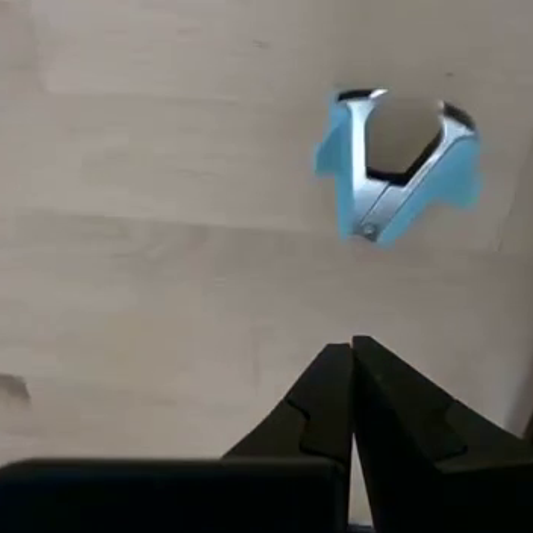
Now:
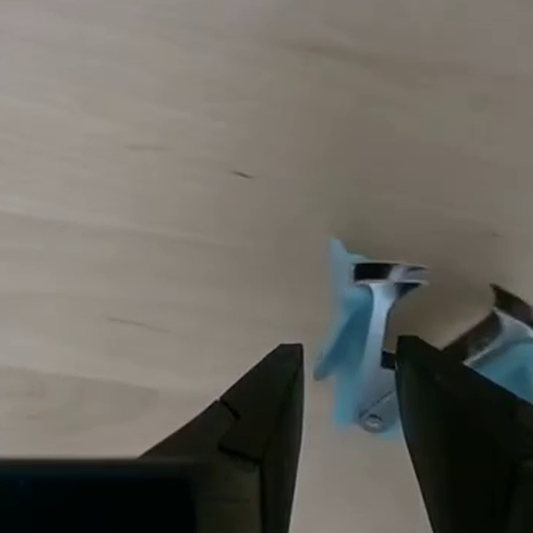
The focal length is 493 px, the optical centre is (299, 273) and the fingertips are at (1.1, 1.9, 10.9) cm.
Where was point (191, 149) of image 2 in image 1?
[223, 28]
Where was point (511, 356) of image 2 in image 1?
[454, 152]
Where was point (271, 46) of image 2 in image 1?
out of view
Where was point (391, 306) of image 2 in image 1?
[365, 115]
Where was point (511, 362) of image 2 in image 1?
[454, 157]
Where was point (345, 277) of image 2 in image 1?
[333, 104]
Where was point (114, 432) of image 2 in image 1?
[183, 266]
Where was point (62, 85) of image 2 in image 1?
out of view
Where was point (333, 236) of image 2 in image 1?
[331, 85]
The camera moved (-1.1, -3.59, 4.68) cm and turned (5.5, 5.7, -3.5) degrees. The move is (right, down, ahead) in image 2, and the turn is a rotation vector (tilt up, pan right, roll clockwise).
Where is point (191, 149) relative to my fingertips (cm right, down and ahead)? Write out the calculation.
Same point in image 1: (223, 28)
Lens distortion: small
Corrected for the turn = (223, 28) rotated by (-5.5, -5.7, 3.5) degrees = (190, 75)
Parallax in y = 75 − 149 = -74 px
Pixels from centre = 75 − 273 = -198 px
Depth = (focal length × move down − pixels from centre × move ahead) ÷ parallax = (493 × (-3.59) − (-198) × 4.68) ÷ (-74) = (-1769.87 − (-926.64)) ÷ (-74) = -843.23 ÷ (-74) = 11.4 cm
Right of the camera = (x − centre x) × depth ÷ focal length = (191 − 299) × 11.4 ÷ 493 = -2.5 cm
Down from the camera = (y − centre y) × depth ÷ focal length = (149 − 273) × 11.4 ÷ 493 = -2.9 cm
From the fingertips = (right, down, depth) − fingertips = (-2.5, -2.9, 11.4) − (1.1, 1.9, 10.9) = (-3.6, -4.8, 0.5) cm
Is that point where the fingertips would close? no
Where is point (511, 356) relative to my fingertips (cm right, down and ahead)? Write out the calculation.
Same point in image 1: (454, 152)
Lens distortion: small
Corrected for the turn = (454, 152) rotated by (-5.5, -5.7, 3.5) degrees = (405, 211)
Parallax in y = 211 − 356 = -145 px
Pixels from centre = 211 − 273 = -62 px
Depth = (focal length × move down − pixels from centre × move ahead) ÷ parallax = (493 × (-3.59) − (-62) × 4.68) ÷ (-145) = (-1769.87 − (-290.16)) ÷ (-145) = -1479.71 ÷ (-145) = 10.2 cm
Right of the camera = (x − centre x) × depth ÷ focal length = (511 − 299) × 10.2 ÷ 493 = 4.4 cm
Down from the camera = (y − centre y) × depth ÷ focal length = (356 − 273) × 10.2 ÷ 493 = 1.7 cm
From the fingertips = (right, down, depth) − fingertips = (4.4, 1.7, 10.2) − (1.1, 1.9, 10.9) = (3.3, -0.2, -0.7) cm
Is that point where the fingertips would close? maybe
